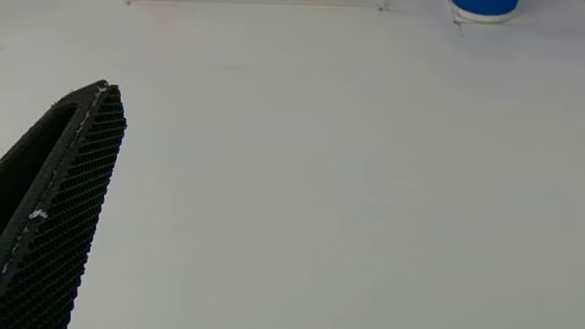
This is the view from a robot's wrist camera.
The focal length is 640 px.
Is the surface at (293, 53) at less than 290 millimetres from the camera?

Nope

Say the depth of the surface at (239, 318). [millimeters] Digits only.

320

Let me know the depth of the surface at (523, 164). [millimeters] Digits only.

408

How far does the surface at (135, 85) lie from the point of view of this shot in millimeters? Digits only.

476

